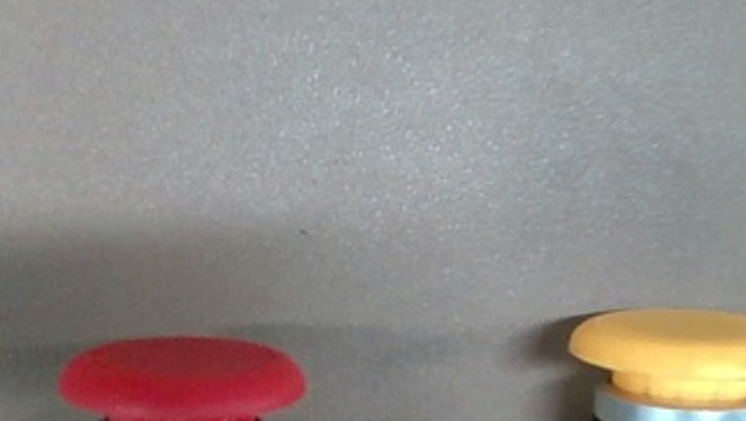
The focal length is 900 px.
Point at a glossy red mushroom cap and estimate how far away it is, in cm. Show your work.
Pixel: (182, 377)
Edge pixels: (63, 395), (300, 395)
Size in pixels = 300 - 63 = 237 px
True size ≈ 3.6 cm
Depth = focal length · true size / size in pixels = 900 · 3.6 / 237 = 13.7 cm
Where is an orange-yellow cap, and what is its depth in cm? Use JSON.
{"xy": [689, 350], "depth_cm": 15.0}
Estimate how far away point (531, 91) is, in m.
0.17
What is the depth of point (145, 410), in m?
0.13
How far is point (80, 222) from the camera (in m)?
0.17
